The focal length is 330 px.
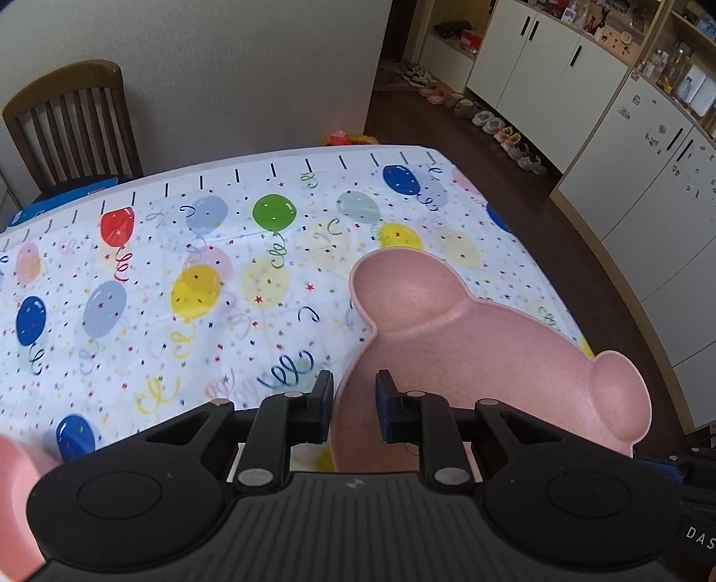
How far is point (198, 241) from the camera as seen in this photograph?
265 millimetres

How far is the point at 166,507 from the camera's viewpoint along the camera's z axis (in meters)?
0.045

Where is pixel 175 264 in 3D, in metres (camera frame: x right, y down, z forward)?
(-0.149, -0.028, 0.251)

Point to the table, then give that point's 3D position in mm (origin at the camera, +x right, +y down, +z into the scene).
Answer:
(224, 287), at (-101, -9, 249)

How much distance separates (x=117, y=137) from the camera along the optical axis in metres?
0.641

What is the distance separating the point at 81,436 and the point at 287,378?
16.9cm

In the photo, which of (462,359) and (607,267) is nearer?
(462,359)

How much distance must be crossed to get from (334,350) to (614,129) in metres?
1.813

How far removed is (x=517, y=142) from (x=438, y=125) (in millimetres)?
527

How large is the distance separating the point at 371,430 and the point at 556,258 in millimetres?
1622

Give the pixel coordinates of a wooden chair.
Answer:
(75, 125)

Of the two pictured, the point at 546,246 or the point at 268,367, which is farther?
the point at 546,246

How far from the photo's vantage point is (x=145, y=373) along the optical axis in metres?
0.203

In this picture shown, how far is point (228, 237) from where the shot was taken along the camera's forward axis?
27.2cm

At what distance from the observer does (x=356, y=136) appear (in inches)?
44.49

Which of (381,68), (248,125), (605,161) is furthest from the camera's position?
(381,68)

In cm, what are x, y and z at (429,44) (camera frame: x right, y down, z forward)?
(60.7, -203.3, 206.8)

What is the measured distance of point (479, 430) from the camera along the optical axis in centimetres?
8.8

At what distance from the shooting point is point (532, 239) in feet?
4.788
